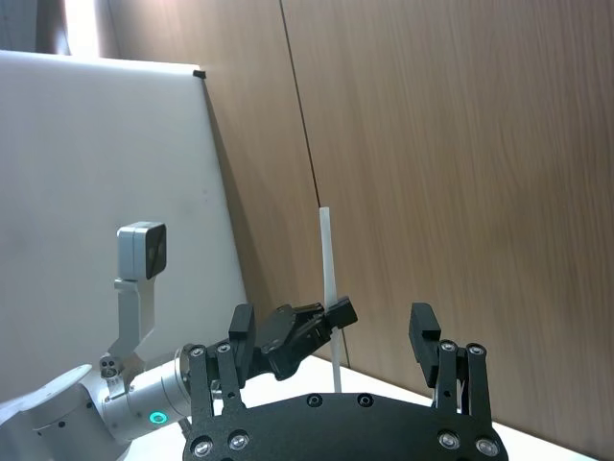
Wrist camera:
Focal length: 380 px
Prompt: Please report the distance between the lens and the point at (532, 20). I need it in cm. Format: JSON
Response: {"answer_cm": 35.9}

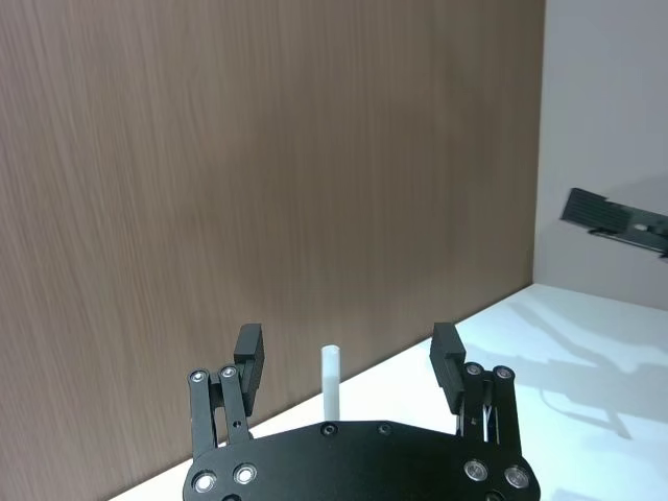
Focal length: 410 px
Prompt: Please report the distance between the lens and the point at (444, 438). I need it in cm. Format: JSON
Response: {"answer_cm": 13.2}

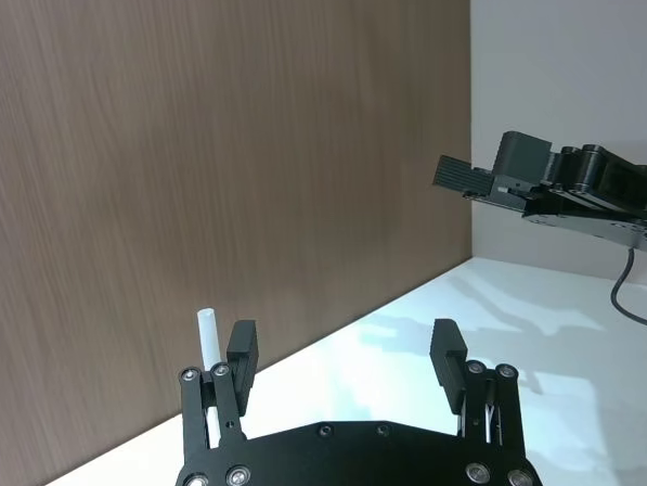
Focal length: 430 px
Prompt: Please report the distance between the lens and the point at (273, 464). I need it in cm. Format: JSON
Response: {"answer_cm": 12.3}

